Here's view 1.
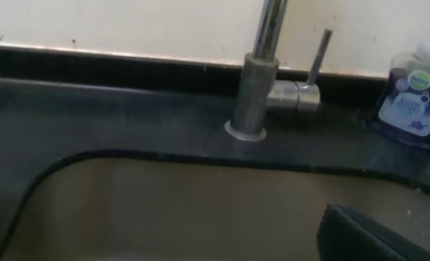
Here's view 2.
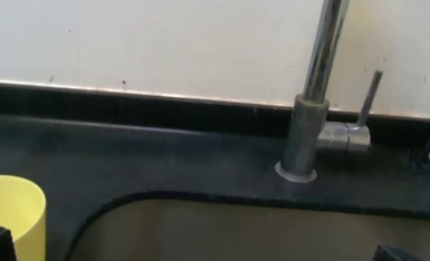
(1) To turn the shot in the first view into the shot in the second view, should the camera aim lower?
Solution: no
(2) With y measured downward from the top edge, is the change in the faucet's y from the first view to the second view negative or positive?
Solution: positive
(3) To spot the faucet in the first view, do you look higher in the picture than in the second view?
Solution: yes
